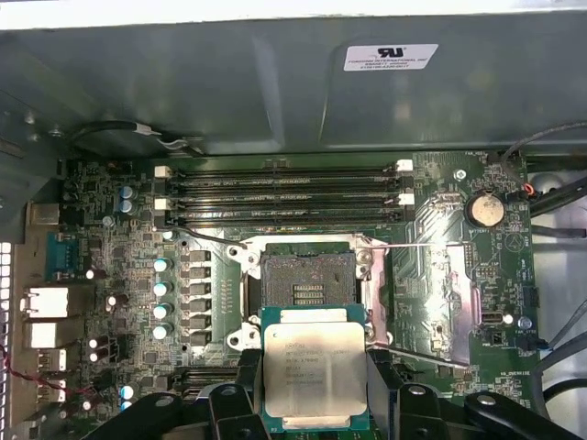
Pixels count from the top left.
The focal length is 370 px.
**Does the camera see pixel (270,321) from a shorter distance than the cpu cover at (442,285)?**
Yep

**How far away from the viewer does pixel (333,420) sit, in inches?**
6.0 inches

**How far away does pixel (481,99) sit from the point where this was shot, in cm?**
16.2 centimeters

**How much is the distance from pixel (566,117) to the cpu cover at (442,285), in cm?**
11.3 centimeters

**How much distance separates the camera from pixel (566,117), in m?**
0.186 meters

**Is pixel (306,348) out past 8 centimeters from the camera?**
Yep

